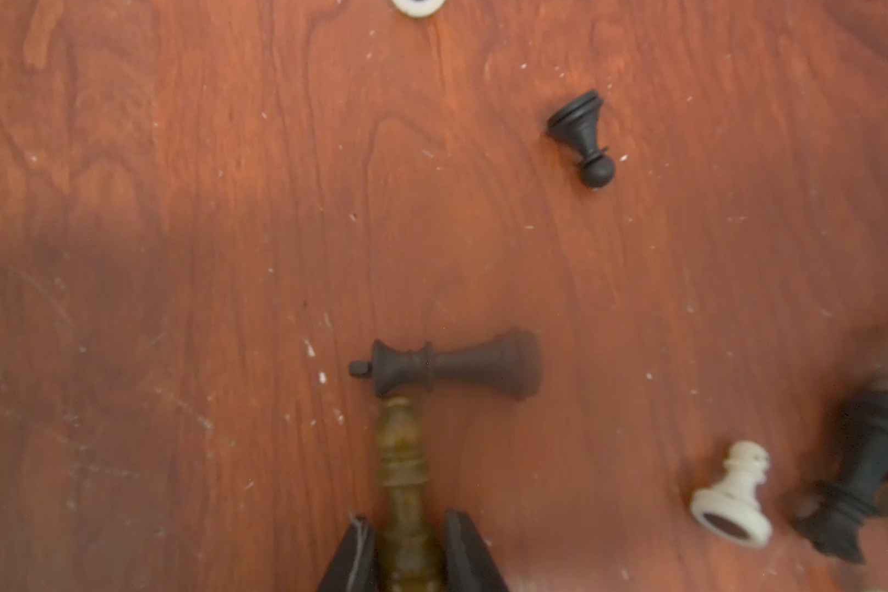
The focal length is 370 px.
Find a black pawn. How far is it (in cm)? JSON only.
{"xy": [582, 140], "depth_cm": 10.9}
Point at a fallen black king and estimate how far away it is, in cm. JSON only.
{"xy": [451, 368], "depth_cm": 10.4}
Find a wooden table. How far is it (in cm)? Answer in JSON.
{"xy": [123, 205], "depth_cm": 10.9}
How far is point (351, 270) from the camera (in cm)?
10.9
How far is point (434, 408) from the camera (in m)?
0.105
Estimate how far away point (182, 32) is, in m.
0.117
